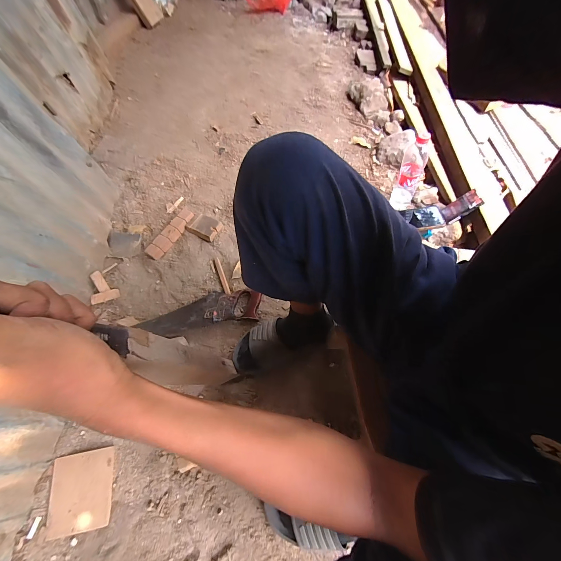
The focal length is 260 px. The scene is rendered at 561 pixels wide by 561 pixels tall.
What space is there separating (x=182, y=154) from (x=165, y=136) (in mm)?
168

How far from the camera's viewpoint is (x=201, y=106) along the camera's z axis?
118.6cm

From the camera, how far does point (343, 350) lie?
626mm

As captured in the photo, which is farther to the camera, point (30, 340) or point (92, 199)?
point (92, 199)

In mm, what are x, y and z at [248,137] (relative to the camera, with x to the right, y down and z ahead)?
(-129, -572, 1060)

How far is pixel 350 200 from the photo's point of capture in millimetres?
272

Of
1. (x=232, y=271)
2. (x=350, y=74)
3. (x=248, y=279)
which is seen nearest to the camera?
(x=248, y=279)

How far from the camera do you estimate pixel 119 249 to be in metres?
0.816

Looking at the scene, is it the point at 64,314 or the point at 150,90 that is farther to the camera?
the point at 150,90

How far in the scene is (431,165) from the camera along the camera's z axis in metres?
0.853

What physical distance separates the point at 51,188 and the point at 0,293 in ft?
2.300

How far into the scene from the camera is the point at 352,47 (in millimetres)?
1339

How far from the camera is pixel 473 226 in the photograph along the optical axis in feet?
2.631

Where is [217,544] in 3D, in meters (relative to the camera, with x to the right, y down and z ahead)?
(-0.121, 0.506, 0.488)

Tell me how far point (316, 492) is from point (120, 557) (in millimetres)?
576

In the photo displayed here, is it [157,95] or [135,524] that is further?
[157,95]

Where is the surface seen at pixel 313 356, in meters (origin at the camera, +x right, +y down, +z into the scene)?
(0.079, 0.185, 0.623)

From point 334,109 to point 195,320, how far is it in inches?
40.30

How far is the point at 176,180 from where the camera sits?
3.151ft

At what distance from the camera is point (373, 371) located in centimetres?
43.1

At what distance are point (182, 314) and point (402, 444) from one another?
0.568 metres

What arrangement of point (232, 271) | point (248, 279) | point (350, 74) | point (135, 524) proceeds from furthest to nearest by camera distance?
point (350, 74)
point (232, 271)
point (135, 524)
point (248, 279)

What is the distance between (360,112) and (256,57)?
745mm
